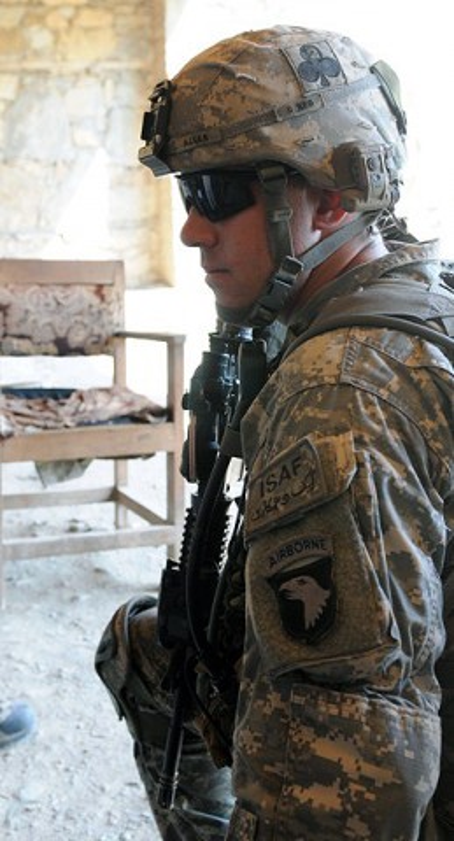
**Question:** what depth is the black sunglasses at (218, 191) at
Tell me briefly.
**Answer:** The camera is 1.50 m from the black sunglasses at (218, 191).

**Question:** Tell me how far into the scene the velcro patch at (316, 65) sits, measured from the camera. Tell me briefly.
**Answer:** 1.50 m.

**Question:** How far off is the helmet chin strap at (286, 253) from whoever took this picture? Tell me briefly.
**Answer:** Maybe 1.48 m.

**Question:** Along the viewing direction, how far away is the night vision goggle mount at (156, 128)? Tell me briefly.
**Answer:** Depth: 1.56 m.

